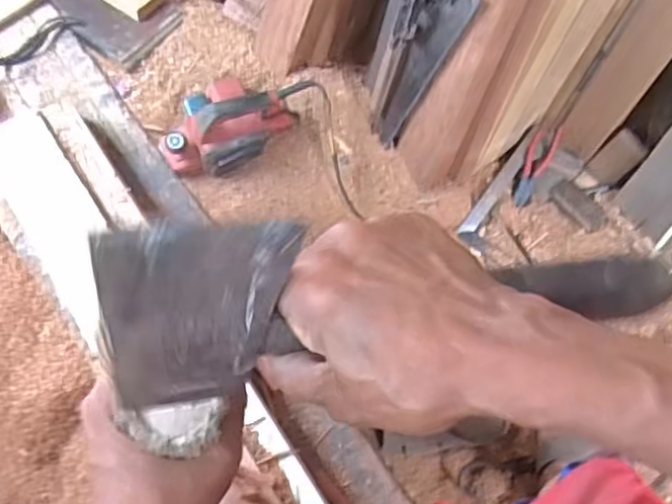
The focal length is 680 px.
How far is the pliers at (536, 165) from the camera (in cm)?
134.9
